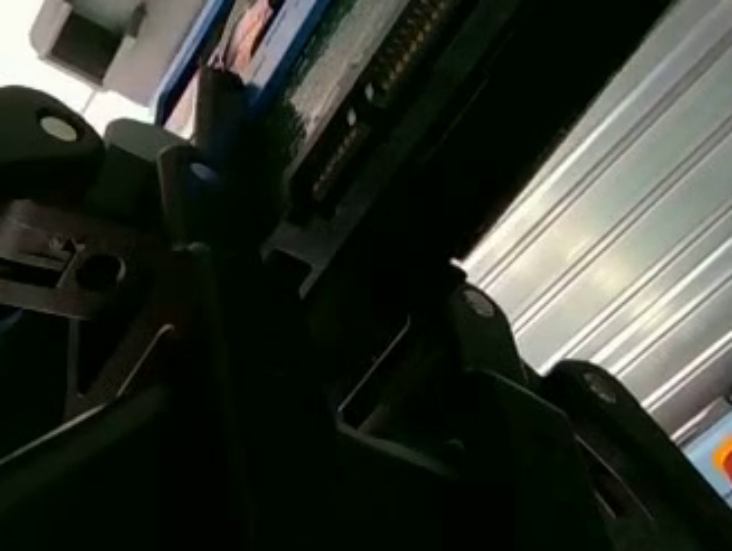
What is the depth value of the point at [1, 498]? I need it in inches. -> 2.6 inches
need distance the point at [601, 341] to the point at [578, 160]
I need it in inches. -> 5.3 inches
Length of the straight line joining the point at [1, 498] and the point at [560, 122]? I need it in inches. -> 3.2 inches
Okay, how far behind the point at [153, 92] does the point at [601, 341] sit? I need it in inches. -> 5.6 inches
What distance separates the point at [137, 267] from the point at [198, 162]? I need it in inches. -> 0.8 inches
